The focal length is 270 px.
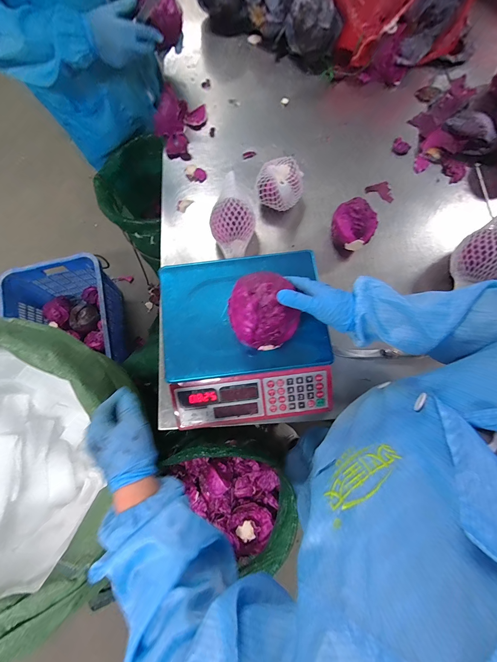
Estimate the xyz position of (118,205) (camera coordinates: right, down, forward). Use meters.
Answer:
(-0.422, -0.408, 0.891)

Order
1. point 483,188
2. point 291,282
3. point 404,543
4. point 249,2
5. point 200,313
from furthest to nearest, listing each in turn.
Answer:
point 249,2, point 483,188, point 200,313, point 291,282, point 404,543

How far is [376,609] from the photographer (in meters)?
0.158

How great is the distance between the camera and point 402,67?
0.767 meters

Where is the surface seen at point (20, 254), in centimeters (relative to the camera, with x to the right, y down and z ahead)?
(-125.5, -42.1, 151.1)

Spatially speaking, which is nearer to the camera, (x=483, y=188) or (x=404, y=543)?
(x=404, y=543)

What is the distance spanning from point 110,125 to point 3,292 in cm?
85.9

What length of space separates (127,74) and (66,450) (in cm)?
96.0

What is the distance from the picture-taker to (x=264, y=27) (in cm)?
78.6

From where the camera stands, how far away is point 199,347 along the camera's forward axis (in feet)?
1.606

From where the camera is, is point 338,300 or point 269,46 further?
point 269,46

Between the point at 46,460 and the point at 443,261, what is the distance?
1.015 meters

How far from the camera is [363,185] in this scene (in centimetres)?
70.2

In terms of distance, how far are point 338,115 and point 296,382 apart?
745 millimetres

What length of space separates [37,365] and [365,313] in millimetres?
542

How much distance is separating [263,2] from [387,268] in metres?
0.794

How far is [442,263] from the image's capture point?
2.101 feet

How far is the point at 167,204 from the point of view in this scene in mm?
691

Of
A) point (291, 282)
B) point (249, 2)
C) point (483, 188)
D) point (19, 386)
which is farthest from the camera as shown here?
point (249, 2)

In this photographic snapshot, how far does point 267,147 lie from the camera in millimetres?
725

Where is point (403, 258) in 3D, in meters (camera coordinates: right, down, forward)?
(0.366, -0.172, 0.648)

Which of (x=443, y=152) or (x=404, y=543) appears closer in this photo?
(x=404, y=543)

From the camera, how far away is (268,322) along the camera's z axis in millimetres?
391
